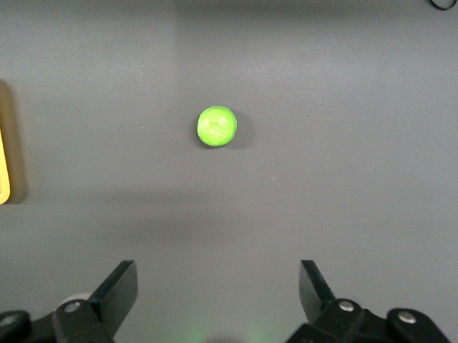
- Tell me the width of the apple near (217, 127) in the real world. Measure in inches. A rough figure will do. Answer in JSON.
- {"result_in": 3}
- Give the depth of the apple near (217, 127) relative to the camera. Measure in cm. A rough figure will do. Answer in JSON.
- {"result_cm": 48}
